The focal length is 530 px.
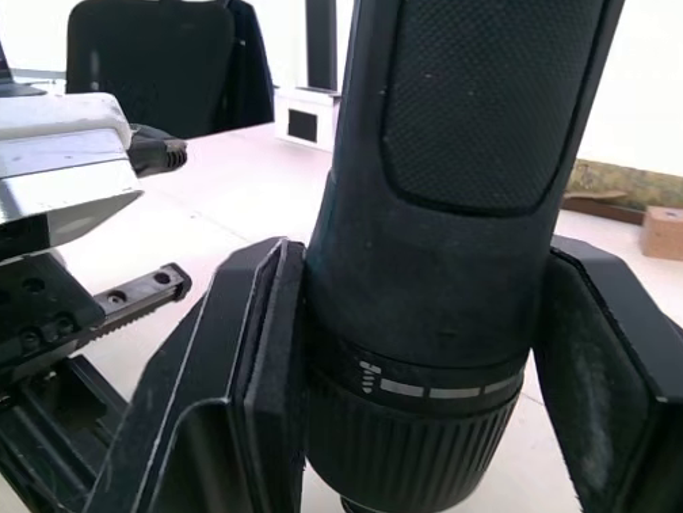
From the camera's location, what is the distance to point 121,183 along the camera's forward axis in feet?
0.383

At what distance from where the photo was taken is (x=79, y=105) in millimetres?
114

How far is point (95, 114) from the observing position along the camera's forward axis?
0.115m

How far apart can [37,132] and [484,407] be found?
101 mm

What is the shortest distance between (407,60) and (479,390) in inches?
1.95

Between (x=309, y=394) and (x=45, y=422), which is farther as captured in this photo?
(x=45, y=422)

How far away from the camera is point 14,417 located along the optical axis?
13.3cm

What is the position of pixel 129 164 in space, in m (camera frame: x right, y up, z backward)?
(-0.048, 0.021, -0.119)

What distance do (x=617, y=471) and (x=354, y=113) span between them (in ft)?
0.182

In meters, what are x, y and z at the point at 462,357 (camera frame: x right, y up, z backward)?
(0.018, -0.015, -0.078)

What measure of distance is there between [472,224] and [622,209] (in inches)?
19.29

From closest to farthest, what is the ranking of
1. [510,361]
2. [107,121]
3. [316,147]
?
[510,361], [107,121], [316,147]

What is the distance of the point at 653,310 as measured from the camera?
0.229ft

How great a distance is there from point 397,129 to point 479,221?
16 millimetres

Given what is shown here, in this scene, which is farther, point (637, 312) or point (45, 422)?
point (45, 422)

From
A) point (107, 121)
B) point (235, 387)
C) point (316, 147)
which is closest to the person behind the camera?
point (235, 387)

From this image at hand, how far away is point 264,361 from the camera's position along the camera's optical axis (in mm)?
64

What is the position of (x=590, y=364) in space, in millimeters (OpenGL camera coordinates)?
(33, -14, -70)

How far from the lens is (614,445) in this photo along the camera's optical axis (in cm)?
6.5

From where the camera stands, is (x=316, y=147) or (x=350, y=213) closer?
(x=350, y=213)

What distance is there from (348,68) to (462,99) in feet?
0.059

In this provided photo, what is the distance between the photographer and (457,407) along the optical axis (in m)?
0.083

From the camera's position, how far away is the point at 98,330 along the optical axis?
0.490ft
